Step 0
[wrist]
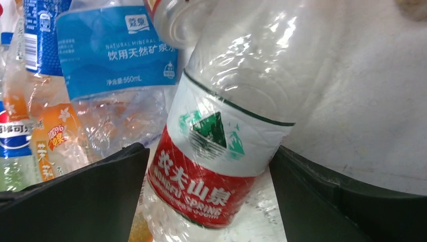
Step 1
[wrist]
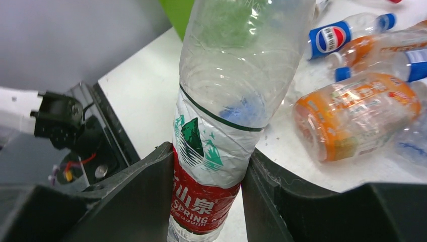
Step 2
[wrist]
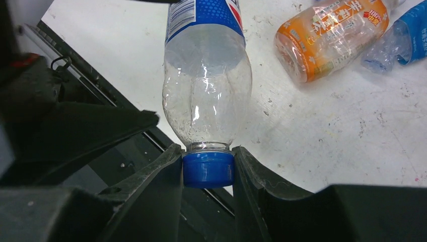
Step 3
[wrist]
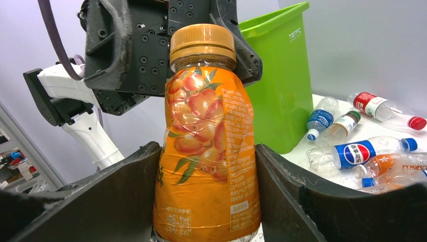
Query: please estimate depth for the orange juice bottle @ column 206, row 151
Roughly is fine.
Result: 0.10 meters.
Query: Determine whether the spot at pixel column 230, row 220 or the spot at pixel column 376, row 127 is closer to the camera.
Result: The spot at pixel column 230, row 220.
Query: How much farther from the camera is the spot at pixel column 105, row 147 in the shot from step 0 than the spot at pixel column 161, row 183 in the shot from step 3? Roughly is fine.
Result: 0.07 meters.
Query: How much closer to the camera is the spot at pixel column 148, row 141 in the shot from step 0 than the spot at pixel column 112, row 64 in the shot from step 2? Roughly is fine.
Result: 0.32 meters.
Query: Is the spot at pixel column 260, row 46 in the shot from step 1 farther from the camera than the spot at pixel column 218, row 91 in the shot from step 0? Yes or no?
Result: No.
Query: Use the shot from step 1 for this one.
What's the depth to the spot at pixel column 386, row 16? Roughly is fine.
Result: 0.42 meters.
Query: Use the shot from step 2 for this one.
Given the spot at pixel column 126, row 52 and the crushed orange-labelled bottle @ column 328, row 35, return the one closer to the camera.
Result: The crushed orange-labelled bottle @ column 328, row 35.
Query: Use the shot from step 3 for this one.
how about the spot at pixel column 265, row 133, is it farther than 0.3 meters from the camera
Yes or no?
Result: Yes.
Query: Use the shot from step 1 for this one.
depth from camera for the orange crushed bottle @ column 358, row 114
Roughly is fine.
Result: 0.30 meters.
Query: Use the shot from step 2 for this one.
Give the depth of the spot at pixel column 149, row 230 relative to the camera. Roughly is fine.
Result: 0.07 meters.
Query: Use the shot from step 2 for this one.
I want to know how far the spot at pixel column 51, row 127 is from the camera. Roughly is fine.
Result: 0.14 meters.
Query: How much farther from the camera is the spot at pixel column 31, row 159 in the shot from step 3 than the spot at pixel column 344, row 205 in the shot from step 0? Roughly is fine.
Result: 0.63 meters.
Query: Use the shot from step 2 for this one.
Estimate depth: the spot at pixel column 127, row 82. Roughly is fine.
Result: 0.48 meters.
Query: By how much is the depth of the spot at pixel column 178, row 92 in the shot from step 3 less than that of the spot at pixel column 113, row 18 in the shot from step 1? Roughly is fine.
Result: 0.53 meters.
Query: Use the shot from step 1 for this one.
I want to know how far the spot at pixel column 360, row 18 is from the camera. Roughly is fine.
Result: 0.42 meters.
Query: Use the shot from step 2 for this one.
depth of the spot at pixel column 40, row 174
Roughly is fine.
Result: 0.12 meters.
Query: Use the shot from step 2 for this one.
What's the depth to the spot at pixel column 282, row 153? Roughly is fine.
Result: 0.39 meters.
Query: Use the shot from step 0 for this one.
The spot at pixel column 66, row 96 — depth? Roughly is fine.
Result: 0.19 meters.
